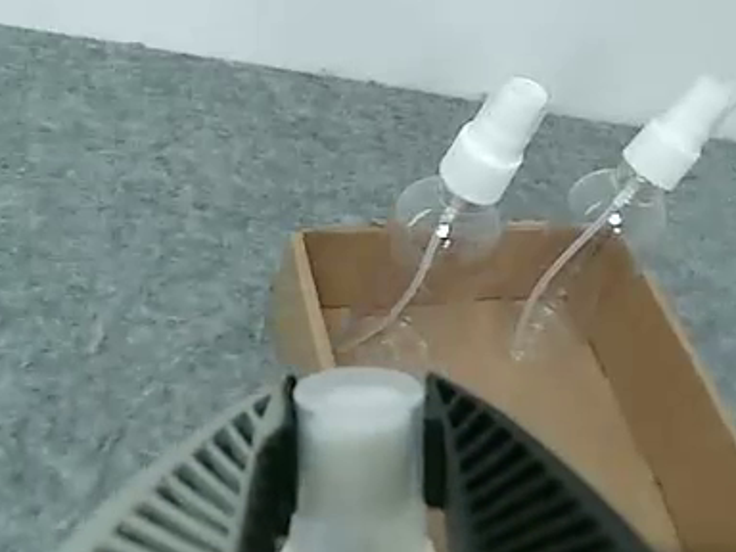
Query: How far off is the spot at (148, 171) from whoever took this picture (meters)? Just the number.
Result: 0.405
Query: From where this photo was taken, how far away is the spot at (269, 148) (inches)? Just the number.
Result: 16.9
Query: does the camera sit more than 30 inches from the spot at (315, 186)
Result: No.
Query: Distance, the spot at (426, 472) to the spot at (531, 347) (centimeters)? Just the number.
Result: 27.8
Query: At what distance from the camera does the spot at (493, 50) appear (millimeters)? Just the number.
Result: 495
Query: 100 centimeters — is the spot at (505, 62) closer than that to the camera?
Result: Yes.
